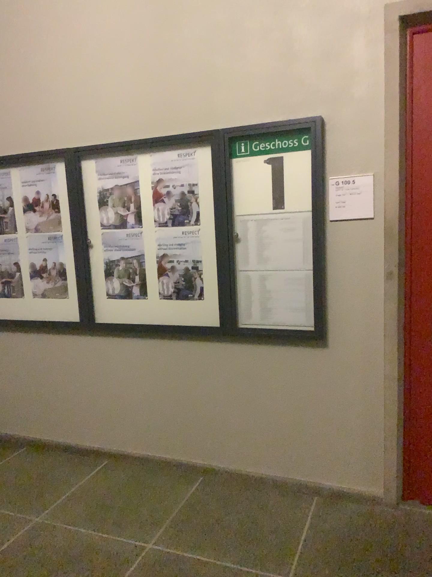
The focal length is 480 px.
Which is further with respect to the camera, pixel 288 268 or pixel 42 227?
pixel 42 227

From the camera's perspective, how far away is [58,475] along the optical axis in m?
2.92

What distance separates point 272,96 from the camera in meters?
2.46

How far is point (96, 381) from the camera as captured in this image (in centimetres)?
315

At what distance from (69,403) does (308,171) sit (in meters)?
2.18

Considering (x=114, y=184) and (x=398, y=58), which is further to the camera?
(x=114, y=184)

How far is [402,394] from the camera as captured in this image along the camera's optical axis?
7.87 ft

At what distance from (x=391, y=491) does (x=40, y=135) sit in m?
2.93

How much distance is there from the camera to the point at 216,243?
2.62 metres

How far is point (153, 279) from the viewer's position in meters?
2.88

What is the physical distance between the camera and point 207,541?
2.26 meters

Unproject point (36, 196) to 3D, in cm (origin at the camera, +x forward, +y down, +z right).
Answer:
(313, -56, -117)

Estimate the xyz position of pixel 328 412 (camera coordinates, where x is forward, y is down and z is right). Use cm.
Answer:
(258, 70, 61)

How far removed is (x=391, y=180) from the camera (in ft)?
7.47

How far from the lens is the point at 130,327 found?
117 inches

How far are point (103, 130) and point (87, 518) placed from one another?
2166 mm

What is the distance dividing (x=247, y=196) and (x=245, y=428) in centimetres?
133

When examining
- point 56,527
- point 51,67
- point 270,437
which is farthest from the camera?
point 51,67

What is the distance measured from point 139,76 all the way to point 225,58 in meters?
0.52

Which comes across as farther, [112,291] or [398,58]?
[112,291]

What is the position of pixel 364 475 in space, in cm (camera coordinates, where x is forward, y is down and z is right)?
(255, 103, 80)

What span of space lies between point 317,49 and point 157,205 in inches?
46.4

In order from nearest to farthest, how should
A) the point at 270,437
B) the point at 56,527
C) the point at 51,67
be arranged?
the point at 56,527 → the point at 270,437 → the point at 51,67
